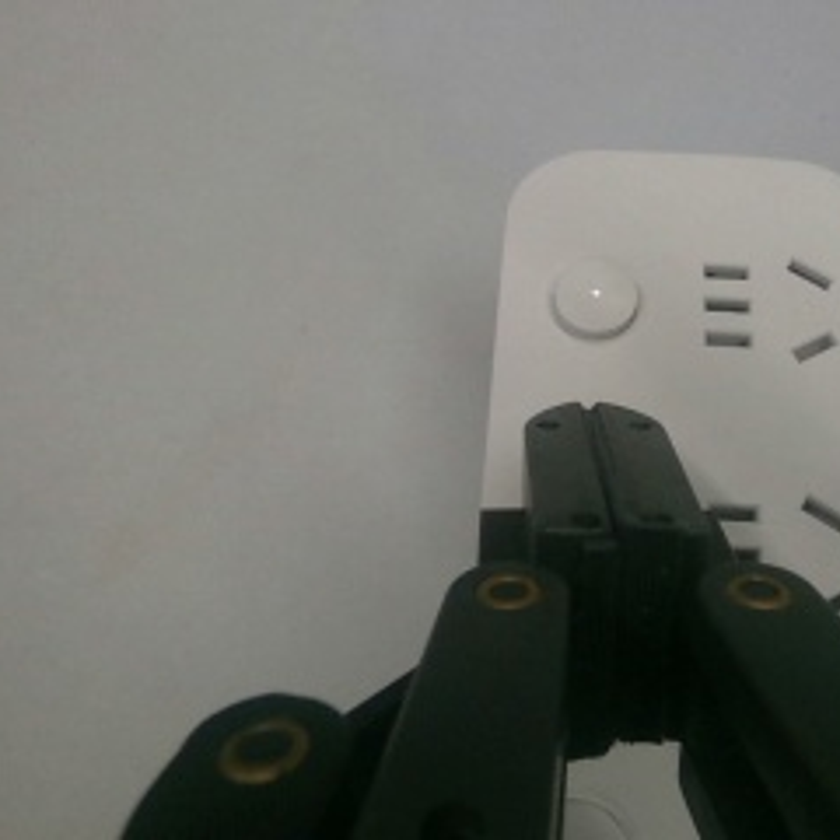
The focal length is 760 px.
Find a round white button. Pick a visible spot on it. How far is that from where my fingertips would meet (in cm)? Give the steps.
Where the fingertips would meet: pixel (565, 478), depth ≈ 11.2 cm
Round white button: pixel (596, 295), depth ≈ 12.8 cm
Ahead = object depth − fingertip depth = 12.8 − 11.2 = 1.6 cm
Right of the fingertips ≈ 0.6 cm
Down from the fingertips ≈ -2.9 cm
Distance = √(ahead² + right² + down²) = √(1.6² + 0.6² + (-2.9)²) = 3.4 cm
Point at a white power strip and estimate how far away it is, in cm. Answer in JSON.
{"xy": [694, 306], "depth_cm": 12.8}
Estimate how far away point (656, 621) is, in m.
0.07
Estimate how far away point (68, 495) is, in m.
0.15
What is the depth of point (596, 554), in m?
0.07
